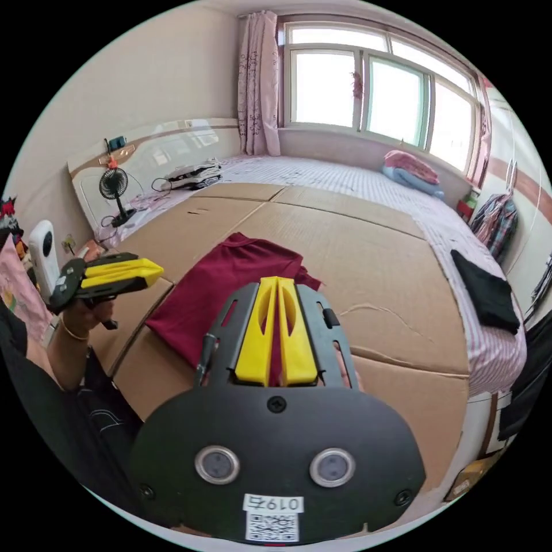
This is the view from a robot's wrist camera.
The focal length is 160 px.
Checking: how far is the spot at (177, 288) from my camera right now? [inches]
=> 16.3 in
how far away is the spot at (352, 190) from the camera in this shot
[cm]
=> 115.4 cm
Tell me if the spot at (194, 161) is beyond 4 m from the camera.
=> No
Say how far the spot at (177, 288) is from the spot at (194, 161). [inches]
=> 91.5 in
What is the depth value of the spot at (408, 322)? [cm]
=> 34.2 cm
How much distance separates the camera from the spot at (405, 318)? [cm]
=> 35.2 cm
